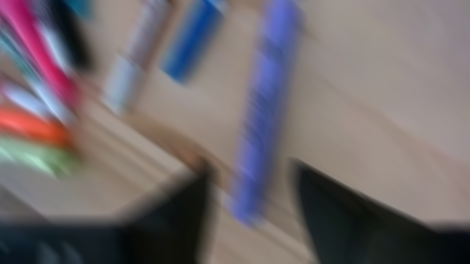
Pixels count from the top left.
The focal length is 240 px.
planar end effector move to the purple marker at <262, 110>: right by 0.4 centimeters, up by 2.4 centimeters
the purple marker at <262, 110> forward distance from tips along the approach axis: 2.8 centimeters
